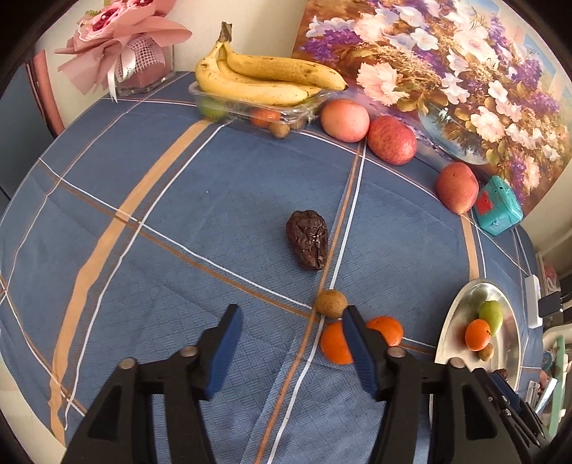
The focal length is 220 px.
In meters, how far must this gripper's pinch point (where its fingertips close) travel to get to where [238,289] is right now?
0.067

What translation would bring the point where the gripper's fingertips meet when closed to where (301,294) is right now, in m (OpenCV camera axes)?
(0.011, 0.004, 0.058)

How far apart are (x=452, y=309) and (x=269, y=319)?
0.181 metres

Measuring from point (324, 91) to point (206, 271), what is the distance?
0.292m

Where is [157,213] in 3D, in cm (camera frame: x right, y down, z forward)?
(-13.6, -3.9, 19.6)

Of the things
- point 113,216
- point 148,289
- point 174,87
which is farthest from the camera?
point 174,87

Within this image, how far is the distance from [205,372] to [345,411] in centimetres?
15.1

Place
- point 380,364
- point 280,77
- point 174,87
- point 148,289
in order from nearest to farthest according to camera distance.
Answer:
1. point 380,364
2. point 148,289
3. point 280,77
4. point 174,87

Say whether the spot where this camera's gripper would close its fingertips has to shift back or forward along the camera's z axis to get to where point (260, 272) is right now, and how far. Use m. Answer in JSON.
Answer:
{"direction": "forward", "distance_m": 0.060}

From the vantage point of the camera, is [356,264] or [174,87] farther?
[174,87]

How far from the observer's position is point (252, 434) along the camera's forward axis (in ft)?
0.427

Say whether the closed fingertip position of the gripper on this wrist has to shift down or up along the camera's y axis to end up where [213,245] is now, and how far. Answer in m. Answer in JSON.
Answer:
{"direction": "up", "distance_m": 0.039}

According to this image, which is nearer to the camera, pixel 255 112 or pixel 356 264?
pixel 356 264

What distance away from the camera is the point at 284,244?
0.676 feet

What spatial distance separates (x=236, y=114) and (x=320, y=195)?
0.534 feet

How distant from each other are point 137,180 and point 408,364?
0.974 feet

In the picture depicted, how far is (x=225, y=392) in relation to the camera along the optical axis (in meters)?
0.143

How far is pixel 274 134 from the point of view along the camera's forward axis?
0.260 meters

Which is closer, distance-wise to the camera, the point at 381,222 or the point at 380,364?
the point at 380,364

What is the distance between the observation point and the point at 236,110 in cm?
23.9

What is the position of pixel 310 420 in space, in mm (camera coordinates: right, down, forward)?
(18, 142, 142)

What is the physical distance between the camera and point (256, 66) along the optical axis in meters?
0.218

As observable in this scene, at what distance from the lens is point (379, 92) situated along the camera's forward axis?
26.1cm

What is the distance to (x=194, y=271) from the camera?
18.1cm

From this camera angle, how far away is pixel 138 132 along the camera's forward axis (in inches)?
9.58

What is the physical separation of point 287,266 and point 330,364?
9.5cm

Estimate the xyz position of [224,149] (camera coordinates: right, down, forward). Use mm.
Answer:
(-81, -125, 244)
